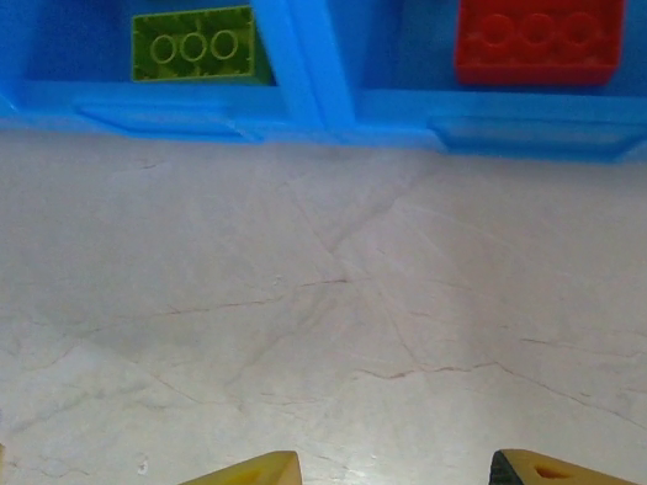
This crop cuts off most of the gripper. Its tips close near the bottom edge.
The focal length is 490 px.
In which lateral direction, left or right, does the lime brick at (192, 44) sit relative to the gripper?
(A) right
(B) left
(B)
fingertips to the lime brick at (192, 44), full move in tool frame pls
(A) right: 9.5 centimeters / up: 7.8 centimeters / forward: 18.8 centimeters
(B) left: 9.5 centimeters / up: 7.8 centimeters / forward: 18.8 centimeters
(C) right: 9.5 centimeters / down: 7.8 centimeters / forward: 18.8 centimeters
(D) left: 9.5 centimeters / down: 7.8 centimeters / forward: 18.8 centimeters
(B)
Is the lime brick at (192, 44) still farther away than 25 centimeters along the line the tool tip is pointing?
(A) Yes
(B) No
(B)
